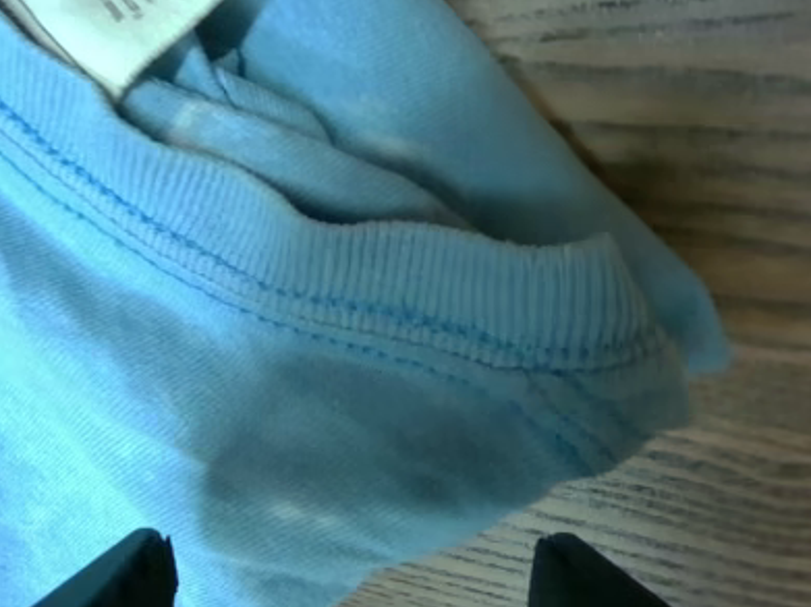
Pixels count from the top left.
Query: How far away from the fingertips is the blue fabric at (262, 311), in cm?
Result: around 4.2 cm
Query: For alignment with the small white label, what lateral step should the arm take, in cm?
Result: 4.3 cm left
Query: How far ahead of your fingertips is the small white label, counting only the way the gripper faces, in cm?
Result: around 5.5 cm
